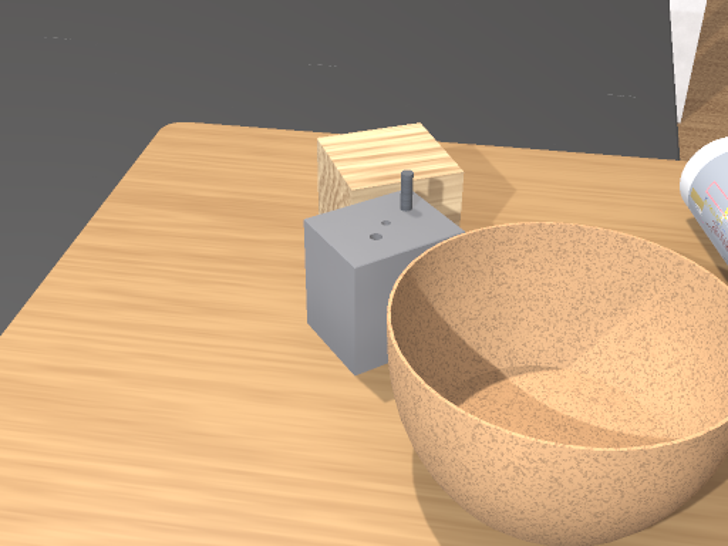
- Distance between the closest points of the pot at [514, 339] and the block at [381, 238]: 1.4 centimeters
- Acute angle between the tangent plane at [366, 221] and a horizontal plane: 0 degrees
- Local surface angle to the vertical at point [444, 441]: 5 degrees
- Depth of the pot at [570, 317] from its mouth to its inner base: 7.0 centimeters
